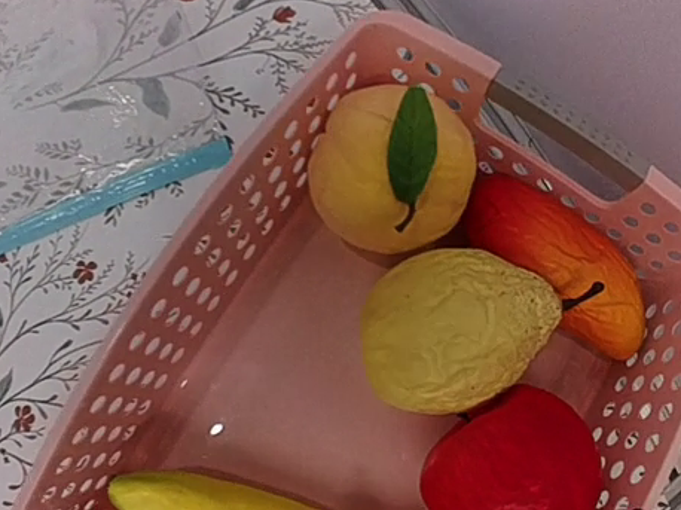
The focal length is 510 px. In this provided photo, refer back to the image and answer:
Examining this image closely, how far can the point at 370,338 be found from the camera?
0.199 meters

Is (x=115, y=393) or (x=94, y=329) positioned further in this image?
(x=94, y=329)

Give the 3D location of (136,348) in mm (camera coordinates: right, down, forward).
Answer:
(-79, 34, 181)

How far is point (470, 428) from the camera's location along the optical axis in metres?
0.187

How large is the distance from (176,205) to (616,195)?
0.754 feet

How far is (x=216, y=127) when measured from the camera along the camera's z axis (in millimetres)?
285

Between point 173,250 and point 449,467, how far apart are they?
0.437 ft

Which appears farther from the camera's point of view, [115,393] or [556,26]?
[556,26]

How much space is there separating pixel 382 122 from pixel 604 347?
0.149 metres

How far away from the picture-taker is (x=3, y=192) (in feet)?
0.898

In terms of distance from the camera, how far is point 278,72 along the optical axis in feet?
0.974

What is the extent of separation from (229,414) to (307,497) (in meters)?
0.056

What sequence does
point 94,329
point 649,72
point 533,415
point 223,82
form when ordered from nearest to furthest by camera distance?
point 533,415 → point 649,72 → point 94,329 → point 223,82

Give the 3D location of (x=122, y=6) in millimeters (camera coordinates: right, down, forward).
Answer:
(-159, -179, 315)

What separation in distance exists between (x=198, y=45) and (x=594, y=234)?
0.856ft

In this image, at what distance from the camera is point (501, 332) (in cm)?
18.3

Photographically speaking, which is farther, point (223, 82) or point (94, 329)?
point (223, 82)

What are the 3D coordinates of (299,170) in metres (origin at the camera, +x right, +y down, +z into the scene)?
(-0.020, -0.040, 0.240)

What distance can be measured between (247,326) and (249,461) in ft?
0.220

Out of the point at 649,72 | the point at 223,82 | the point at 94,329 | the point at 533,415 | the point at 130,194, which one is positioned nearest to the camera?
the point at 533,415

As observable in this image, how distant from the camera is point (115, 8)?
31.4cm

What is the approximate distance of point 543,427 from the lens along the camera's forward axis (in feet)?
0.579

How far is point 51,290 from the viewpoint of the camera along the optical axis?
0.257 metres
